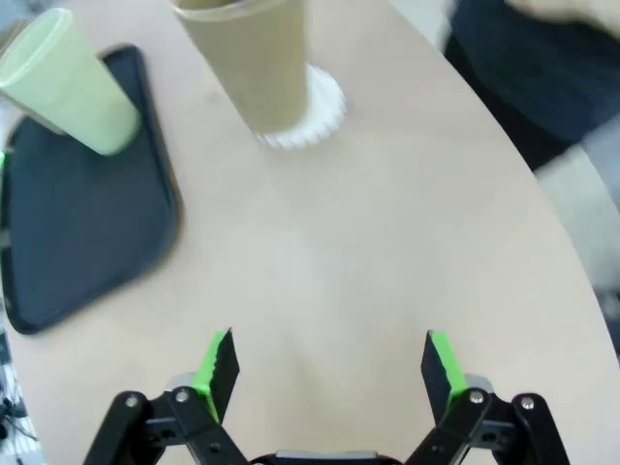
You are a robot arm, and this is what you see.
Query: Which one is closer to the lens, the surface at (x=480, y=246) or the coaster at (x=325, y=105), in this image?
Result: the surface at (x=480, y=246)
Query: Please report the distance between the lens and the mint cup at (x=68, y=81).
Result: 21.7 cm
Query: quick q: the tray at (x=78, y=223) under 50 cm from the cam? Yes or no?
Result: yes
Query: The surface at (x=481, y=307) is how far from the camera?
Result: 25.3 cm
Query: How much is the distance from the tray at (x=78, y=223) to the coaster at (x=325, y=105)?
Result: 28.3 cm
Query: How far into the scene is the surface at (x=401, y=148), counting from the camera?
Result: 29.2 cm
